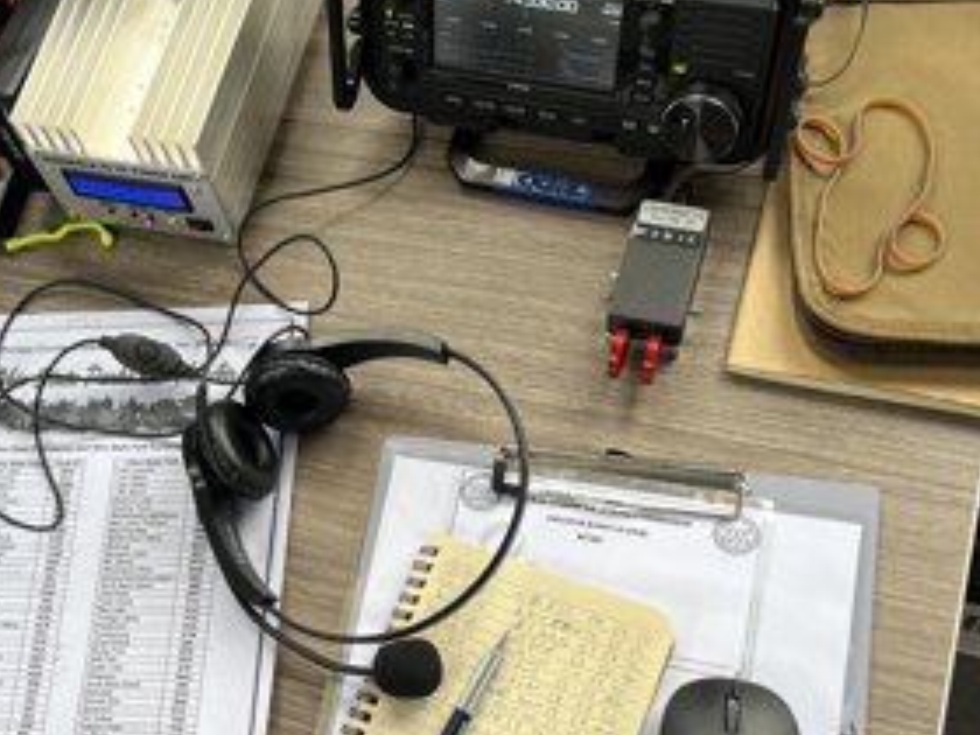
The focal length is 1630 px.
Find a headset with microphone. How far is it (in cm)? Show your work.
Location: (257, 470)
Endpoints: (267, 348), (393, 694)
Span in pixels = √((393 - 267)² + (694 - 348)²) = 368 px
Actual span ≈ 15.9 cm
Distance = focal length · actual span / span in pixels = 1630 · 15.9 / 368 = 70.4 cm
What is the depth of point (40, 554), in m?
0.736
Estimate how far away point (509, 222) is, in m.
0.765
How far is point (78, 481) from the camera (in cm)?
74.8
